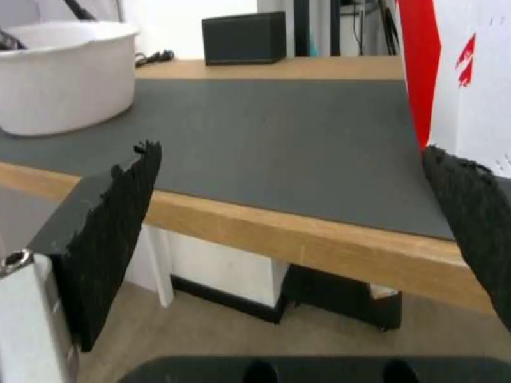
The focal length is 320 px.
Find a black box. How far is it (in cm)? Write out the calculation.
Position in the image: (245, 39)
Opposite edges: (204, 43), (285, 36)
Size in pixels = sqrt((285 - 204)^2 + (43 - 36)^2) = 81 px
Physical size ≈ 22.3 cm
Distance from the camera = focal length * physical size / size in pixels = 320 * 22.3 / 81 = 88.1 cm
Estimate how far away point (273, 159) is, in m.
0.339
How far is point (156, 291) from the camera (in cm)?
139.9
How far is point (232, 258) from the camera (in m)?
1.230
